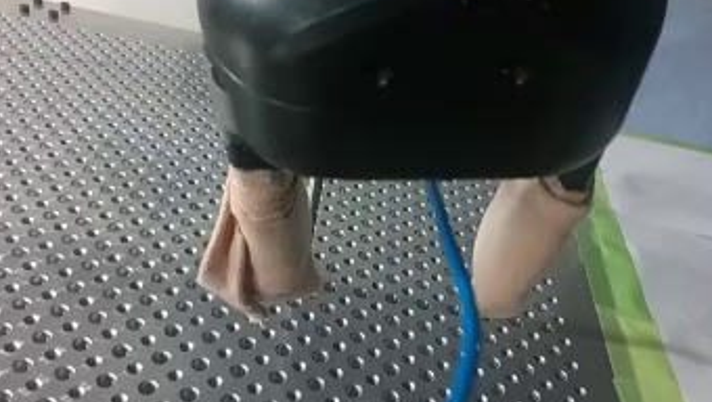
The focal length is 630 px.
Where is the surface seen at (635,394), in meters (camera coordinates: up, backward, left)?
(-0.113, -0.367, -0.163)

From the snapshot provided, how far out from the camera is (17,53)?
23.11 inches

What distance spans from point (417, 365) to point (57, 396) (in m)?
0.184

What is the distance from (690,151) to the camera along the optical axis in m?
0.709

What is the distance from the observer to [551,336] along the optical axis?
395mm

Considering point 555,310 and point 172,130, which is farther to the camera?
point 172,130

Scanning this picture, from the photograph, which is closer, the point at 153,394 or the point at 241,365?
the point at 153,394

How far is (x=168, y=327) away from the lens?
344 mm

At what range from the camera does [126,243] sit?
0.395 m

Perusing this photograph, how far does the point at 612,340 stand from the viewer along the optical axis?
405 millimetres

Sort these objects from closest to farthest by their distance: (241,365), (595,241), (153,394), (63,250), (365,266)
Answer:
(153,394)
(241,365)
(63,250)
(365,266)
(595,241)

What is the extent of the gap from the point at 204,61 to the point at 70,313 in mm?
365

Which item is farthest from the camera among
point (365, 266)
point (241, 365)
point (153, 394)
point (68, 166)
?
point (68, 166)

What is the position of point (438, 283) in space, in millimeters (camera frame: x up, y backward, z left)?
(-55, -418, -55)

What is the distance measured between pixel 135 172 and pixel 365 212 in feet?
0.557

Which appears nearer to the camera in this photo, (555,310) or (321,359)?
(321,359)

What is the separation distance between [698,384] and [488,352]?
0.442 feet

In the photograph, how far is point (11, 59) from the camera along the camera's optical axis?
57.4cm

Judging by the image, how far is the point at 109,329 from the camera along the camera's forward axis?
33.4 centimetres

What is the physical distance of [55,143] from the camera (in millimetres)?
474

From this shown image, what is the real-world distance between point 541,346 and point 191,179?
10.61 inches

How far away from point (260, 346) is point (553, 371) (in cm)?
17.2

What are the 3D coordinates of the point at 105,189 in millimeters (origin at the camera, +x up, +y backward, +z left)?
(8, -441, 172)
